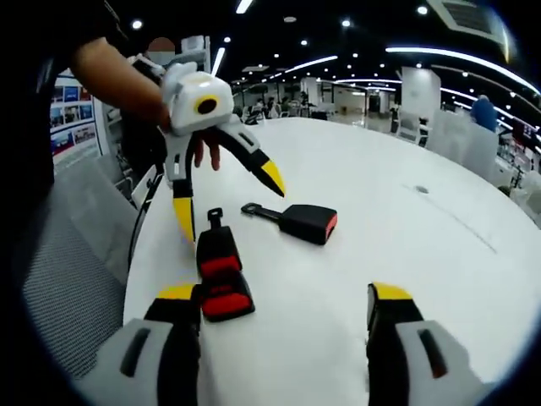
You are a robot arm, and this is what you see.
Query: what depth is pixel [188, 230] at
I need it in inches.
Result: 6.9 in.
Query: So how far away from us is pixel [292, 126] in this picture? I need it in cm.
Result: 109.7 cm.
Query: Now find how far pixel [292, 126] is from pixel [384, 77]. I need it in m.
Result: 5.708 m.
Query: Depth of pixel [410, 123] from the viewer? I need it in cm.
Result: 201.4 cm.
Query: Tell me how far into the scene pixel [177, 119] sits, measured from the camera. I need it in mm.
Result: 155 mm.
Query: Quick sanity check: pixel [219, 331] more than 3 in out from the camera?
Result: Yes.
